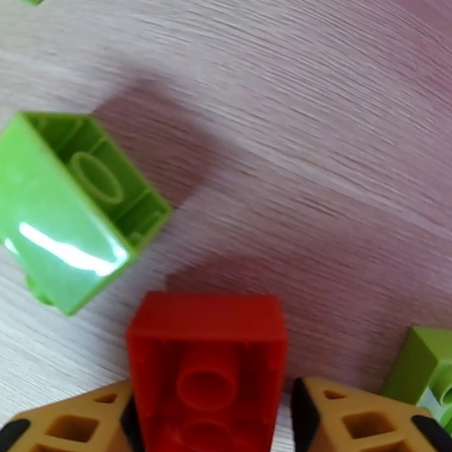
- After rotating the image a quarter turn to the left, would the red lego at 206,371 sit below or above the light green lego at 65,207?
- Above.
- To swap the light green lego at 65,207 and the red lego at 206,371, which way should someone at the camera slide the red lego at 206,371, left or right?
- Left.
